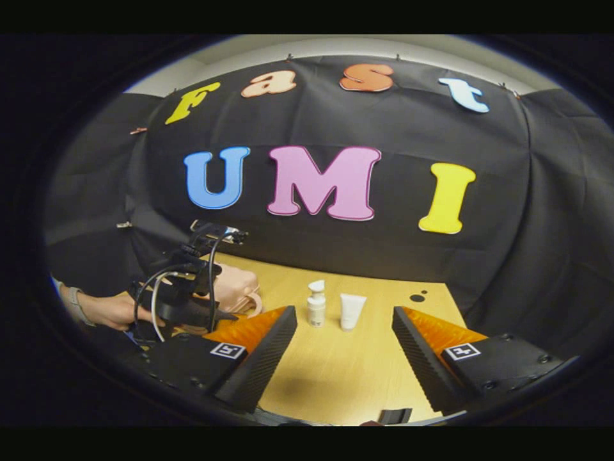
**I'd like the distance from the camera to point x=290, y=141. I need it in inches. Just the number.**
22.1

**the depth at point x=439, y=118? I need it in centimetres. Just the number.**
38.8

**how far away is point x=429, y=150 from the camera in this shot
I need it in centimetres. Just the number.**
45.0

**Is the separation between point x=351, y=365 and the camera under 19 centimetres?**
No.

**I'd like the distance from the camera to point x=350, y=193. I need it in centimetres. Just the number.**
58.0

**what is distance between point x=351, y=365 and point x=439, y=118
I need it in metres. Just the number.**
0.837

